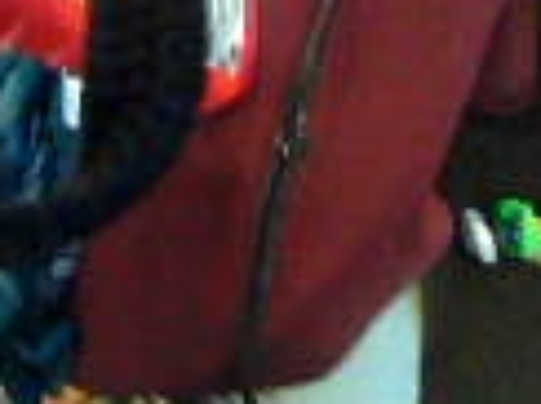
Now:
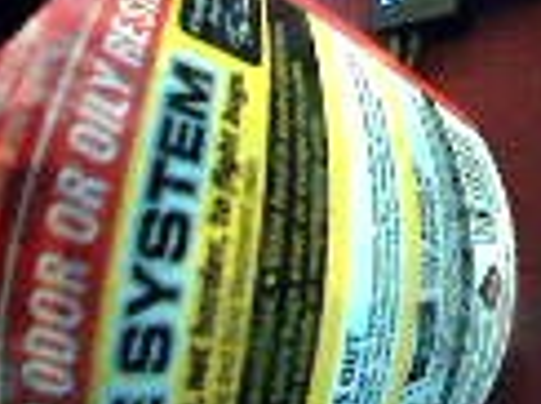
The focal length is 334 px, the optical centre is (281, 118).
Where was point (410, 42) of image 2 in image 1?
out of view
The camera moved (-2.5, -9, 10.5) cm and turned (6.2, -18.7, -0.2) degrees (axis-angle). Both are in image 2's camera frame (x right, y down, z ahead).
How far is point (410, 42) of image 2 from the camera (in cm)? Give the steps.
Match in image 1: out of view, so can't triangulate
Depth by eye: about 12.7 cm
